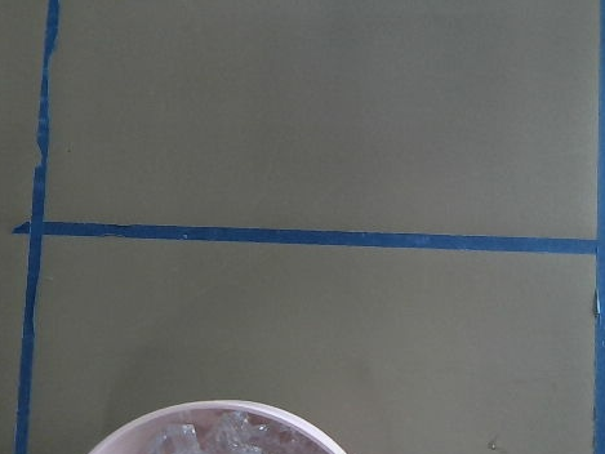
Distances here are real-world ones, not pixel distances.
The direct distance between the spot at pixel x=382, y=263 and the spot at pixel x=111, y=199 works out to 0.20 metres.
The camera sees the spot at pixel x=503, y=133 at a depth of 0.40 metres.
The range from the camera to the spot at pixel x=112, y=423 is 0.44 metres.
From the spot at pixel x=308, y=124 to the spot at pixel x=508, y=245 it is 0.16 metres.
